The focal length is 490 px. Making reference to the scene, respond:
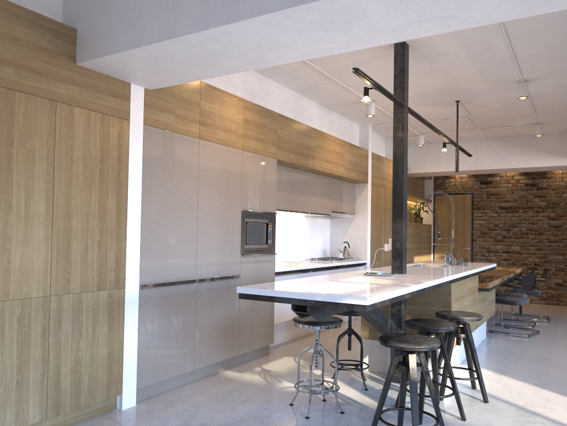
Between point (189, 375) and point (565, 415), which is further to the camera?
point (189, 375)

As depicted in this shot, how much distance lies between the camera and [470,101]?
19.5 feet

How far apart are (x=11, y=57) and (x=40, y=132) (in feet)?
1.38

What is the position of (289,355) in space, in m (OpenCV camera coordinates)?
(0.06, 1.36, 4.95)

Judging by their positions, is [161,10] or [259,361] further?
[259,361]

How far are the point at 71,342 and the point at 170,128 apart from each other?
5.53 feet

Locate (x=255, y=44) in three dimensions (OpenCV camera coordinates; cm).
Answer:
(-15, -96, 267)

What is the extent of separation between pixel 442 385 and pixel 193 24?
288 centimetres

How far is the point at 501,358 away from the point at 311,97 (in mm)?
3555

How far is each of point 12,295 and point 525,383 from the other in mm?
3944

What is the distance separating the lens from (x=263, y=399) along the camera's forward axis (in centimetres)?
363

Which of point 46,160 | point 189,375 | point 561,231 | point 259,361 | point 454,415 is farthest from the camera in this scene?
point 561,231

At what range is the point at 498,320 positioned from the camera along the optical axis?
7324 millimetres

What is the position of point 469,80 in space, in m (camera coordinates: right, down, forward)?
(1.95, -1.47, 5.14)

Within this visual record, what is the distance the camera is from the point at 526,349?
5.44 metres

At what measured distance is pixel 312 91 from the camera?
564 cm

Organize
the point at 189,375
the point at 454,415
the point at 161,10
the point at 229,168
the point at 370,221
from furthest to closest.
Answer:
the point at 370,221 > the point at 229,168 > the point at 189,375 > the point at 454,415 > the point at 161,10

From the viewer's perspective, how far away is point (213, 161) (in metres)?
4.18

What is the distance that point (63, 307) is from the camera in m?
2.98

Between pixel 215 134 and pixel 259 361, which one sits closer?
pixel 215 134

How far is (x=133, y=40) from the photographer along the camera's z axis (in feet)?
9.12

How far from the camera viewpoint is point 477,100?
5878 mm

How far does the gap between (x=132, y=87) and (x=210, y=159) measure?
0.93 m
